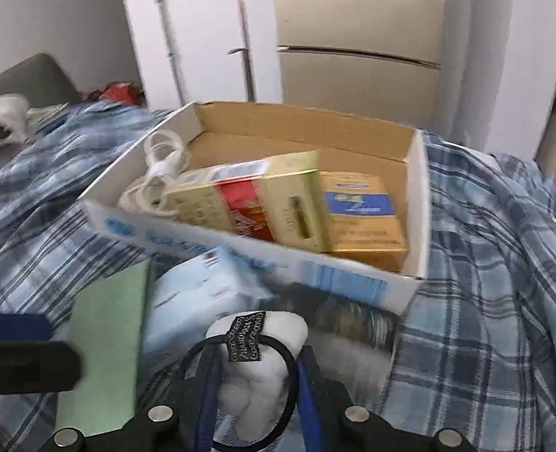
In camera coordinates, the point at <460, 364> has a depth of 148 mm.
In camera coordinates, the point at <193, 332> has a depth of 144 mm.
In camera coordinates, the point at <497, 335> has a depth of 158 mm.
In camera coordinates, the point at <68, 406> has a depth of 120 mm.
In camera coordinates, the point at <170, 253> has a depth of 211 mm.
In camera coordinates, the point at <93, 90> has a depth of 2623 mm.
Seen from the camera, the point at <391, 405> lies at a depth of 135 mm.
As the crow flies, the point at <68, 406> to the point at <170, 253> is 123 mm.
